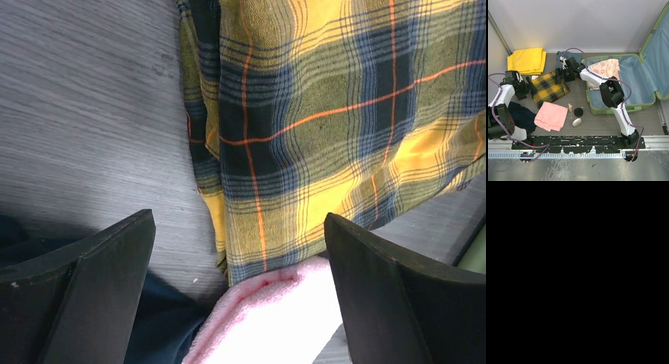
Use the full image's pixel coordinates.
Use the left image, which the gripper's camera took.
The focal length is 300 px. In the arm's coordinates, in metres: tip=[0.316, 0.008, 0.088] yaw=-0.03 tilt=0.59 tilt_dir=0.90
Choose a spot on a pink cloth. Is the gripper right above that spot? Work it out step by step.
Pink cloth: at (265, 310)
Spot straight below the gripper: (220, 192)
Gap right in the image ≈ 0.037 m
Gap up in the image ≈ -0.112 m
Image right, in the arm's axes = (cos(yaw), sin(yaw)) = (cos(-0.03), sin(-0.03)) = (1.000, -0.030)
Image up, in the arm's axes = (-sin(yaw), cos(yaw)) = (0.030, 1.000)
Move = gap right · image right + gap up · image up = 0.037 · (1.000, -0.030) + (-0.112) · (0.030, 1.000) = (0.034, -0.113) m
New position = tip + move = (0.316, 0.008) + (0.034, -0.113) = (0.350, -0.105) m
Length of the move = √(0.034² + (-0.113)²) = 0.118 m
Lined up (within 0.02 m)? 0.118 ≥ 0.02, so no
